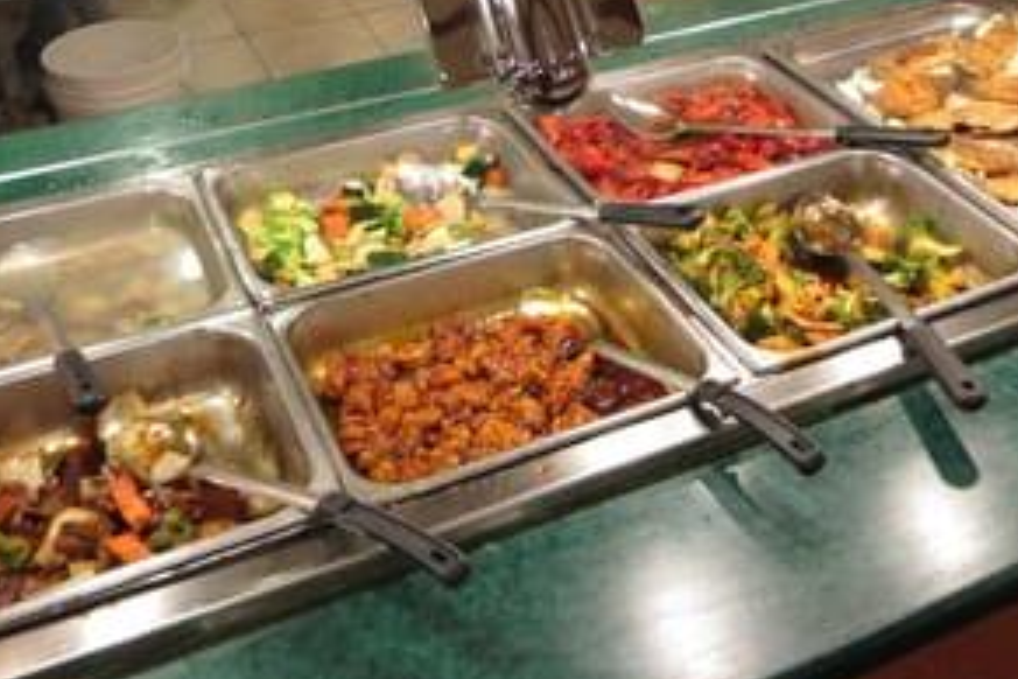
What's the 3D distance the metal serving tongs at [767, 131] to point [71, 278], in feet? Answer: 1.9
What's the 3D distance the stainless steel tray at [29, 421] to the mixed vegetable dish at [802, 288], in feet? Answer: 1.8
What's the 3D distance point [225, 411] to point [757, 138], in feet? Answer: 1.7
